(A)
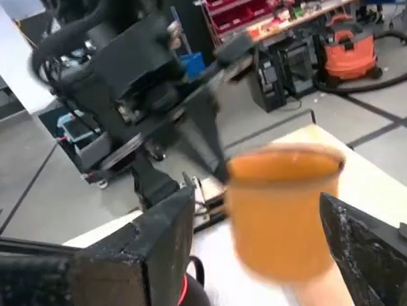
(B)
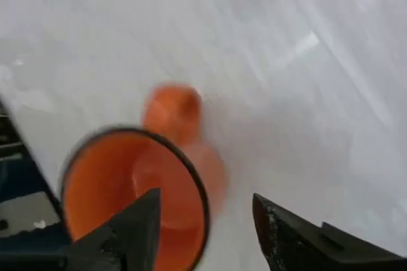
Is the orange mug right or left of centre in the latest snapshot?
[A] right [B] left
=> [B] left
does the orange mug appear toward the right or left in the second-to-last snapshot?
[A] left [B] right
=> [B] right
